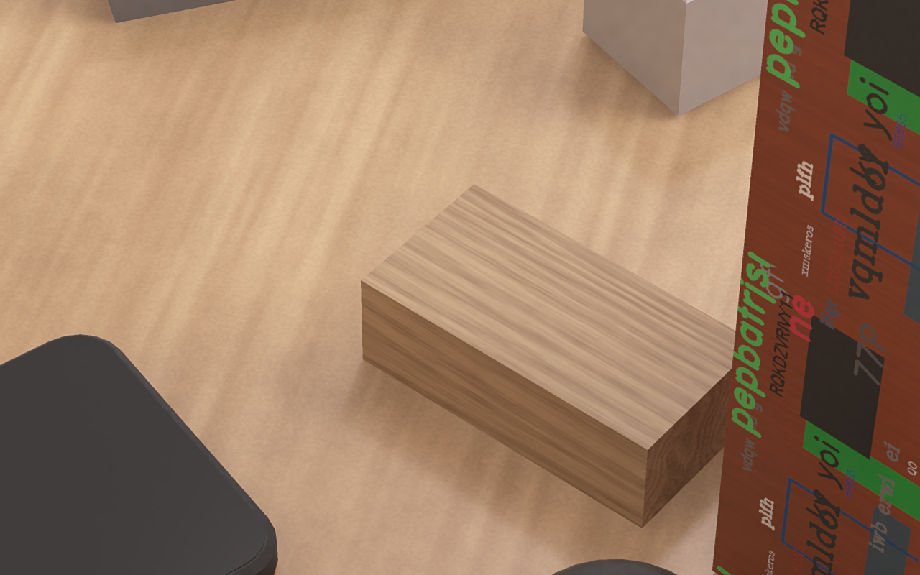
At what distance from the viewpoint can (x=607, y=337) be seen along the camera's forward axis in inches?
22.78

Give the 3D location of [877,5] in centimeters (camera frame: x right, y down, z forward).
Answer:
(6.0, -4.1, 45.5)

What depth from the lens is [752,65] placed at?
65.7 cm

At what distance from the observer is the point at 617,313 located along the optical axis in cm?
58.3

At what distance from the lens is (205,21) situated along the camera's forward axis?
2.210 ft

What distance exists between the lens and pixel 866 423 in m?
0.511

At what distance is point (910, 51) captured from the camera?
45.6 centimetres

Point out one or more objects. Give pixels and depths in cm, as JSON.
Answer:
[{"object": "block", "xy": [553, 352], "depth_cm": 57.6}]

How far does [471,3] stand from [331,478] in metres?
0.138

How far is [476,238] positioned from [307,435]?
0.161ft

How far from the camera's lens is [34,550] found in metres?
0.560

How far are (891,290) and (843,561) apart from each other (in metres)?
0.067

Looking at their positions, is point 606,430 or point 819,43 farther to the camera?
point 606,430

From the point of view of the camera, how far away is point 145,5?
0.672 metres

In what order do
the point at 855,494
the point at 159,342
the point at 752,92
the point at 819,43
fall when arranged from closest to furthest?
the point at 819,43 < the point at 855,494 < the point at 159,342 < the point at 752,92

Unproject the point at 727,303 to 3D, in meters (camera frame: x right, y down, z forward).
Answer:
(0.052, 0.003, 0.615)

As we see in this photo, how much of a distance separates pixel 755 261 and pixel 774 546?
0.211 feet

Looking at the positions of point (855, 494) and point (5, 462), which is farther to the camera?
point (5, 462)
